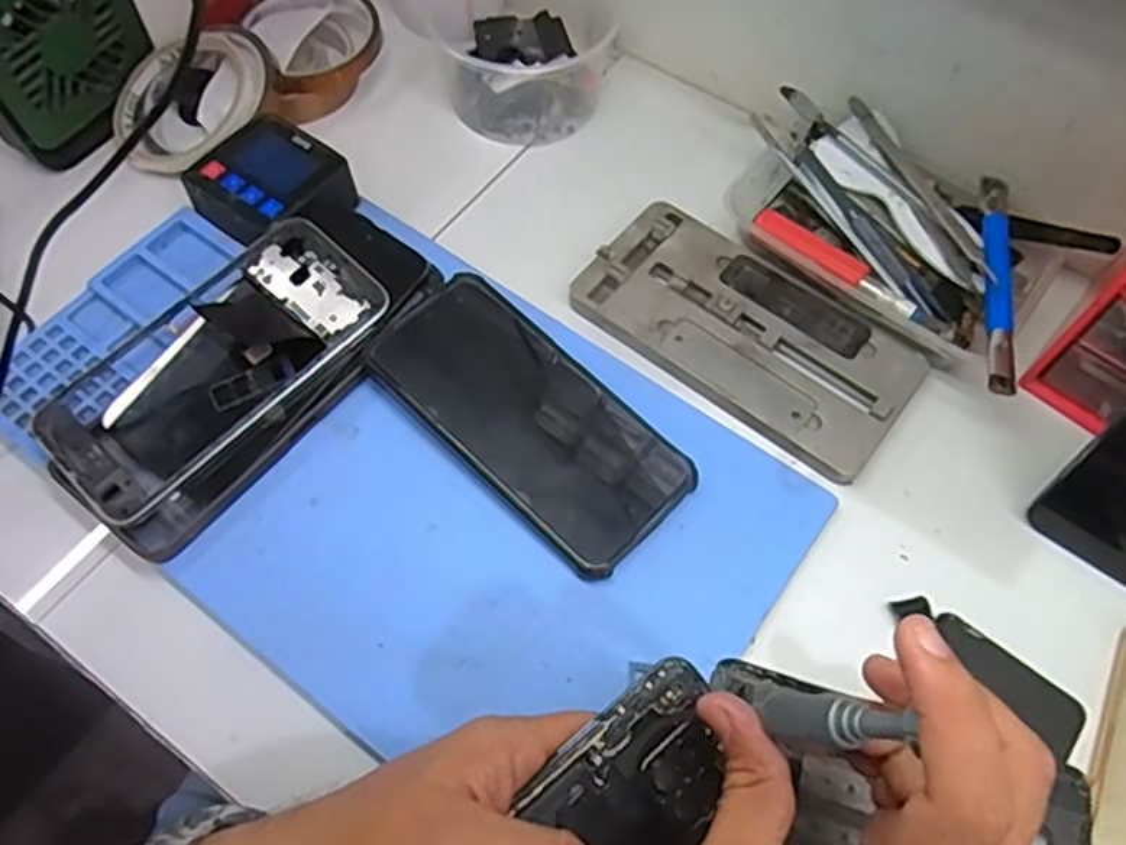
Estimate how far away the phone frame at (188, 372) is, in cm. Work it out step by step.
Edges: (70, 485), (360, 263)
Real span parallel to the image plane ≈ 17.8 cm
Span in the image = sqrt((360 - 70)^2 + (485 - 263)^2) = 365 px
Focal length ≈ 840 px
Distance = focal length * real span / span in the image = 840 * 17.8 / 365 = 41.0 cm
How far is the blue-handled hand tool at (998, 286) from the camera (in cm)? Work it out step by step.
Edges: (994, 177), (1002, 395)
Real span parallel to the image plane ≈ 11.3 cm
Span in the image = sqrt((1002 - 994)^2 + (395 - 177)^2) = 218 px
Distance = focal length * real span / span in the image = 840 * 11.3 / 218 = 43.5 cm
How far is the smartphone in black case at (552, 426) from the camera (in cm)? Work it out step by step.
Edges: (415, 306), (650, 533)
Real span parallel to the image plane ≈ 16.1 cm
Span in the image = sqrt((650 - 415)^2 + (533 - 306)^2) = 327 px
Distance = focal length * real span / span in the image = 840 * 16.1 / 327 = 41.4 cm
